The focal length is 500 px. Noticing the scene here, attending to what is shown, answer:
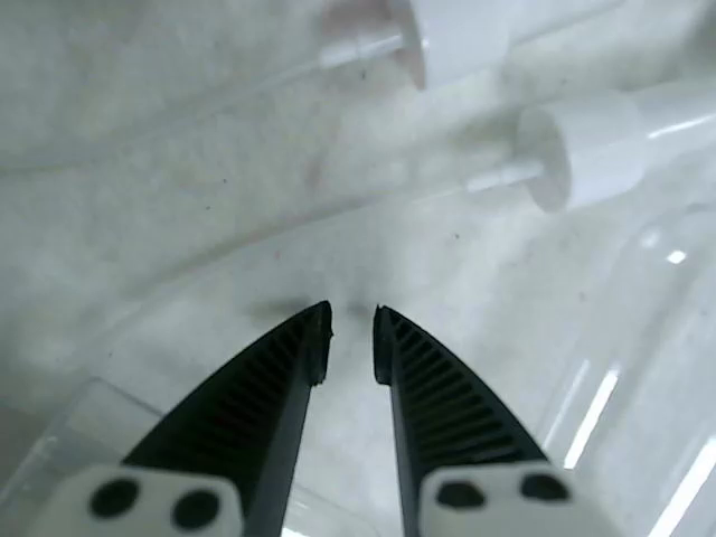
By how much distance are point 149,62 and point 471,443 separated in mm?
103

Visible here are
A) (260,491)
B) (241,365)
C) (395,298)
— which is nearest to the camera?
(260,491)

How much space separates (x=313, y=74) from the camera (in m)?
0.115

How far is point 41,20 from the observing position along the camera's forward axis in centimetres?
10.7

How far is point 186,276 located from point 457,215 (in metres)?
0.069

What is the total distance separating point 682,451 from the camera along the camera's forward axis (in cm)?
15.1

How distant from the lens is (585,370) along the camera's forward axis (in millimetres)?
140

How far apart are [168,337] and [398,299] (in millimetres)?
59

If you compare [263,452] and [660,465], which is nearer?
[263,452]

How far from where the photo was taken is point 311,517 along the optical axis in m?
0.146

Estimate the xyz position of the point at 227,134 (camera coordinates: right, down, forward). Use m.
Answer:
(-0.033, -0.031, 0.116)

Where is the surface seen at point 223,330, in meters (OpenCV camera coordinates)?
(-0.037, 0.016, 0.128)

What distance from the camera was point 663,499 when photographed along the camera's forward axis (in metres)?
0.155

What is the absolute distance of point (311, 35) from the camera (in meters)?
0.113

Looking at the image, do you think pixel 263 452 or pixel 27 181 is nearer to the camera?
pixel 263 452

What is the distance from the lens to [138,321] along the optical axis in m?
0.126

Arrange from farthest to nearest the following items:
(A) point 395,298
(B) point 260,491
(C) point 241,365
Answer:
(A) point 395,298
(C) point 241,365
(B) point 260,491

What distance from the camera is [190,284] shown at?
0.125 metres

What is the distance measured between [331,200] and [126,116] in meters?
0.049

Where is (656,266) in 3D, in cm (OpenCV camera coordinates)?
(7.6, -0.1, 13.4)

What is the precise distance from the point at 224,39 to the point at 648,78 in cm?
9.9

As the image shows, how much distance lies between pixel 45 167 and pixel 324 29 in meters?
0.070
